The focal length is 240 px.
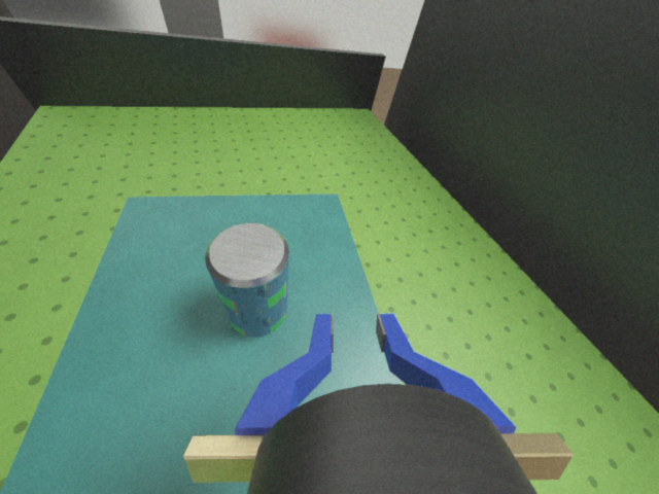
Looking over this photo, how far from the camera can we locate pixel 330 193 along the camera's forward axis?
44.6cm

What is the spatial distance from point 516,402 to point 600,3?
537 millimetres

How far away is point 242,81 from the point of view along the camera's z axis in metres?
0.563

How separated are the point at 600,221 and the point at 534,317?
18.5 centimetres

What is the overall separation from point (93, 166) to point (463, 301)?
626mm

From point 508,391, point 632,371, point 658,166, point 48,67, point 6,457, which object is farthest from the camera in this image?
point 48,67

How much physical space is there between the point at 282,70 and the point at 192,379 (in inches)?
25.54

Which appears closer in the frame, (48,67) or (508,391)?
(508,391)

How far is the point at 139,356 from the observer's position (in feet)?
0.792

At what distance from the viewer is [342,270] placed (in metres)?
0.345

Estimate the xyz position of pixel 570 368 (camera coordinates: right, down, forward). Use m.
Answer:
(0.308, 0.156, 0.306)

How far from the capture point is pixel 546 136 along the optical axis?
1.343 ft

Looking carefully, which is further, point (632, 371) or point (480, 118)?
point (480, 118)

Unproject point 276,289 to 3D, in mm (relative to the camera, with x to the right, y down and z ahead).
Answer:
(-45, 36, 204)

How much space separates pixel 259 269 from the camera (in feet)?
0.608

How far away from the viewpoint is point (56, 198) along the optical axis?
34.7cm

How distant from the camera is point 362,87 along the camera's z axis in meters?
0.671

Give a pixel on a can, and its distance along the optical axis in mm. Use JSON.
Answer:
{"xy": [250, 276], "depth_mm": 180}
